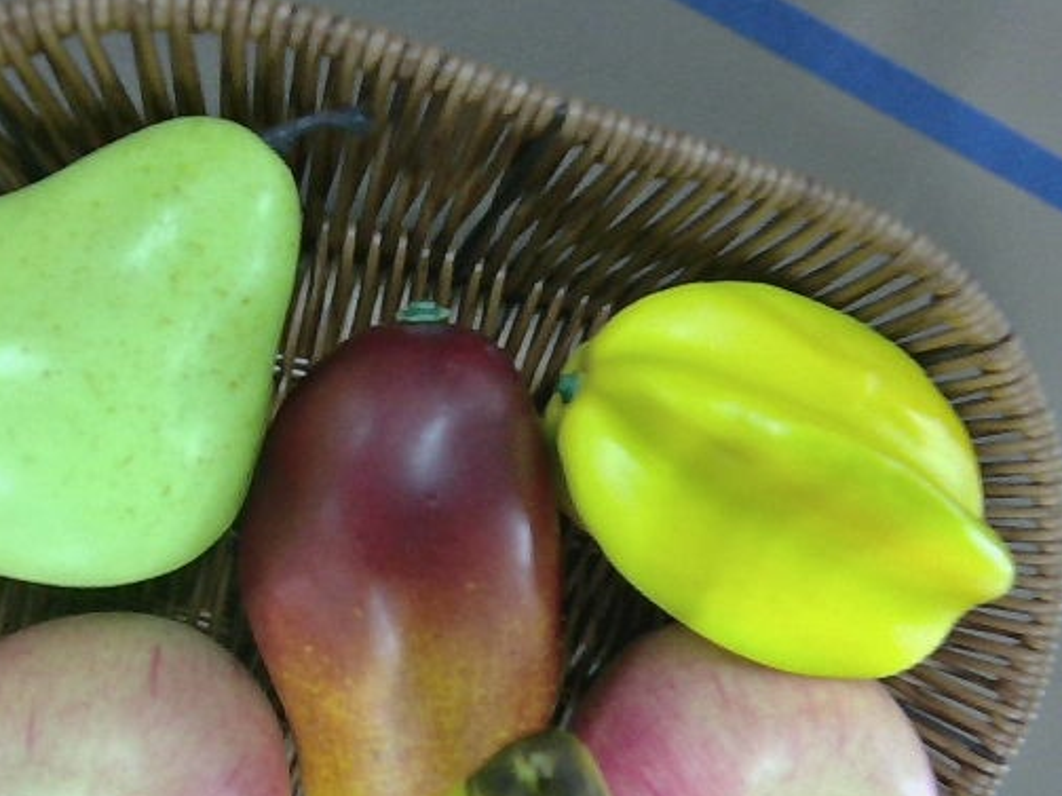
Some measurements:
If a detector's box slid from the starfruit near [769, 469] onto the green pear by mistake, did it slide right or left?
Left
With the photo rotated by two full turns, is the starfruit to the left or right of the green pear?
Right
